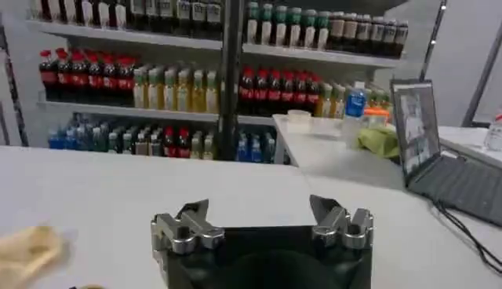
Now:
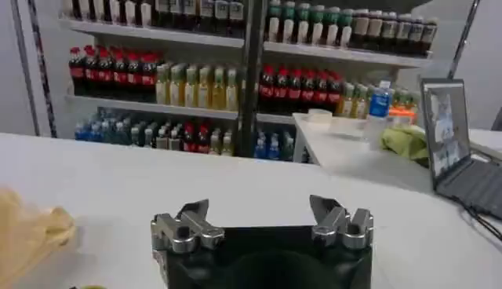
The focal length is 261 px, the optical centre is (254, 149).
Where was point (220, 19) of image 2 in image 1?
[198, 21]
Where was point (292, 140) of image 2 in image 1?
[274, 141]
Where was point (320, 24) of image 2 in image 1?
[297, 26]
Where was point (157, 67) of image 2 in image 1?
[134, 71]
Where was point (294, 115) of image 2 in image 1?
[274, 116]
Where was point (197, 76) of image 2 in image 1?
[176, 79]
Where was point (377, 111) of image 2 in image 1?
[353, 112]
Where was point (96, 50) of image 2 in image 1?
[68, 53]
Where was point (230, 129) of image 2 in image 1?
[211, 131]
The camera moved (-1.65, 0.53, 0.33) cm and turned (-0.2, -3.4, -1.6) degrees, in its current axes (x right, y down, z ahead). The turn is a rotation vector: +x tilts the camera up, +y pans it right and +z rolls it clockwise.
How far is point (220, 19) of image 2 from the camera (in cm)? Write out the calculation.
Same point in image 1: (198, 21)
Lens distortion: small
Without the rotation = (198, 21) rotated by (0.2, 3.4, 1.6) degrees = (217, 20)
Parallax in x = 217 - 220 = -3 px, too small to triangulate
Depth ≈ 128.0 cm
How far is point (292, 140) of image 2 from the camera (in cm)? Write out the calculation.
Same point in image 1: (274, 141)
Lens distortion: small
Without the rotation = (274, 141) rotated by (0.2, 3.4, 1.6) degrees = (290, 141)
Parallax in x = 290 - 292 = -2 px, too small to triangulate
Depth ≈ 143.8 cm
